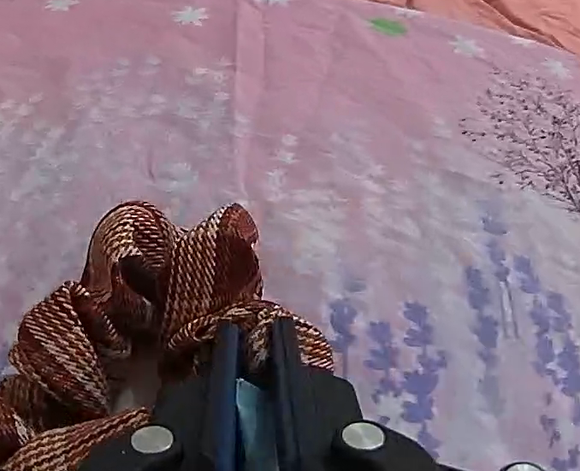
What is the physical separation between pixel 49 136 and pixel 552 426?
20.2 centimetres

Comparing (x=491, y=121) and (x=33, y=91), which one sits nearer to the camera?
(x=33, y=91)

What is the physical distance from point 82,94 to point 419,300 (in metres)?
0.156

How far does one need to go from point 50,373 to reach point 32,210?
3.14 inches

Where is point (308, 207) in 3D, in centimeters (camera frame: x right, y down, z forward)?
(0.6, -1.0, 18.0)

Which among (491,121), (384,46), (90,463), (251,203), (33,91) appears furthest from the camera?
(384,46)

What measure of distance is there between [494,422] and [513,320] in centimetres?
3.8

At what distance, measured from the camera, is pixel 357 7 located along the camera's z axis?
0.290 metres

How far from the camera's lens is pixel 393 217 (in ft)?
0.603

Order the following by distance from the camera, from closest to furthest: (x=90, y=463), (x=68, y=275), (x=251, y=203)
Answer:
(x=90, y=463) → (x=68, y=275) → (x=251, y=203)

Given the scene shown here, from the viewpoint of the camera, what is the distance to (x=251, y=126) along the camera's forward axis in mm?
203

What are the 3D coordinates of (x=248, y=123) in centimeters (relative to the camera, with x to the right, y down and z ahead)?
(-1.6, -4.4, 20.5)

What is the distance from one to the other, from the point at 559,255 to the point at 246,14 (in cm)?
19.5

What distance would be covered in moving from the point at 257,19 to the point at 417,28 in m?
0.094

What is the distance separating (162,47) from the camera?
0.234 metres

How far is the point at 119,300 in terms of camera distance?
0.378ft

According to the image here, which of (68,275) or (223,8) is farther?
(223,8)

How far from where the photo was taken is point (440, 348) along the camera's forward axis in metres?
0.152

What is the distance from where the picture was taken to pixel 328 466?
7.2 cm

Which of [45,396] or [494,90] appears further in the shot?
[494,90]

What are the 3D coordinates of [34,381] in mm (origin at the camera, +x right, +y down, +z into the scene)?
(-54, 32, 100)

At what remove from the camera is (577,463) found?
0.131 meters

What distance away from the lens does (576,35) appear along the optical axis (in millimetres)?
985
